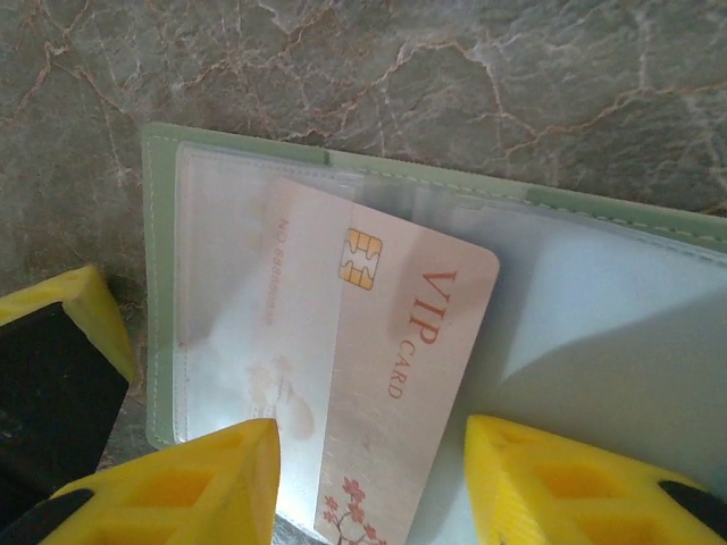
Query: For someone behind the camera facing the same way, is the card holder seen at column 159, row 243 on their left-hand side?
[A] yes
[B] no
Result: [A] yes
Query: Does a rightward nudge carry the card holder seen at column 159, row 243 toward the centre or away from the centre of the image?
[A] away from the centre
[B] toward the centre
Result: [B] toward the centre
